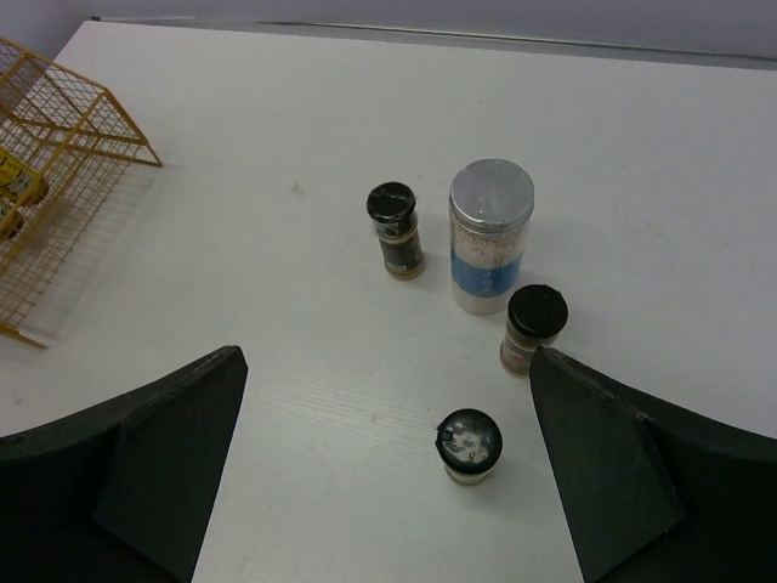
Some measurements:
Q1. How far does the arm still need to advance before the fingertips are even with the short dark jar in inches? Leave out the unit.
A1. 8.4

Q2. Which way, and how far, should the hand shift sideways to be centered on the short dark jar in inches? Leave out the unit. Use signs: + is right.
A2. 0.3

